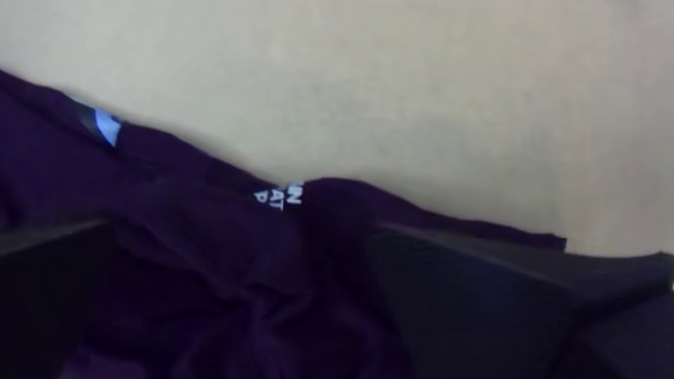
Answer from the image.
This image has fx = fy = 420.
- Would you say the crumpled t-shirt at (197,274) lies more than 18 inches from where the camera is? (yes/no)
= no
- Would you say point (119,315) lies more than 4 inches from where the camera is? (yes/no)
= yes
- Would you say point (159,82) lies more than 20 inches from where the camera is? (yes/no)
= no
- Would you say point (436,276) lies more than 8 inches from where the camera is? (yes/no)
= no
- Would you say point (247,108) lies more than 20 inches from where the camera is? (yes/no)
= no
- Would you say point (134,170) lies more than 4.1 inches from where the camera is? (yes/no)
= yes
